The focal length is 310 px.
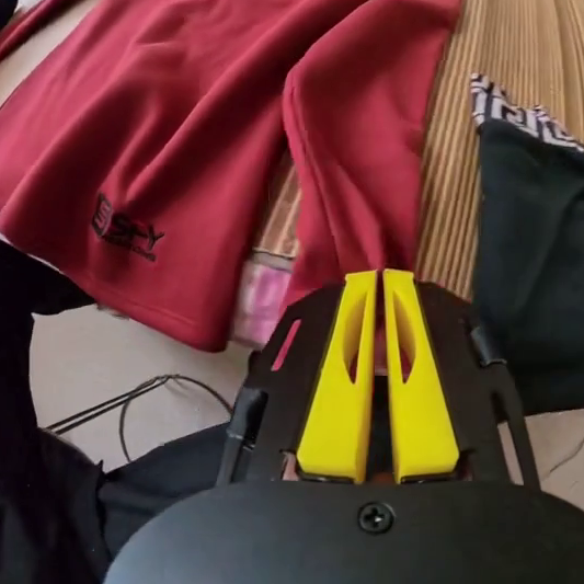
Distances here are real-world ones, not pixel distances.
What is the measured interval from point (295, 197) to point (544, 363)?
0.258 m

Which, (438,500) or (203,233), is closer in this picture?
(438,500)

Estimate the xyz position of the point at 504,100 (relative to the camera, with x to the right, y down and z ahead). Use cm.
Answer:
(21.0, -20.6, 23.1)

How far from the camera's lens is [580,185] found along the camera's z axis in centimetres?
21.0

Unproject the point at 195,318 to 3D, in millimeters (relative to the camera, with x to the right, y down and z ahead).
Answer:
(-78, 21, 246)

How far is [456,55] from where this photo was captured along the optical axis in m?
0.261

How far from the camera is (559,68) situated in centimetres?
25.3

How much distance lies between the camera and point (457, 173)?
9.55 inches

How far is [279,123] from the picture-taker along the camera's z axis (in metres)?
0.240

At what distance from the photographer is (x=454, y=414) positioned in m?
0.062

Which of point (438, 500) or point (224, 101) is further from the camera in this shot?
point (224, 101)

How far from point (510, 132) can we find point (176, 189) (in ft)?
1.004

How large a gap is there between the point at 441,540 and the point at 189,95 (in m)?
0.346

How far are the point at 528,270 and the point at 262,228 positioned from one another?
22.7 centimetres

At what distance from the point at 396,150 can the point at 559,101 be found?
281mm

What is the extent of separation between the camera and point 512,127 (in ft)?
0.702

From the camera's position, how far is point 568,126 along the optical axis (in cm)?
24.3

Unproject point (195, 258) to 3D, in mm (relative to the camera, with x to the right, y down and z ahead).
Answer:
(-78, -26, 246)

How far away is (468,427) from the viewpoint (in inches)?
2.30

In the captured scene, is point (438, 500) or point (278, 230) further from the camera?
point (278, 230)

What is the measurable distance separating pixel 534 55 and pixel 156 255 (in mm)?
528
